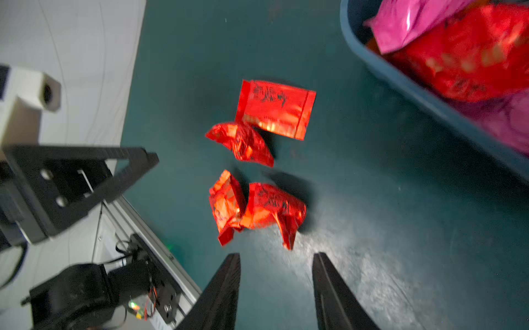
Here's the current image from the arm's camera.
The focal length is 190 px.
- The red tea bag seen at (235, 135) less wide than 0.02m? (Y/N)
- N
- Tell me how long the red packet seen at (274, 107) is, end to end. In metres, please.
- The actual length of the red packet seen at (274, 107) is close to 0.097m.
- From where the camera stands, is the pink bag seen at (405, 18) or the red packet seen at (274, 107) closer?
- Depth-wise, of the pink bag seen at (405, 18) and the red packet seen at (274, 107), the nearer is the pink bag.
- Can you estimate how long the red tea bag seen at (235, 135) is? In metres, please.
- From one end to the other, the red tea bag seen at (235, 135) is roughly 0.083m.
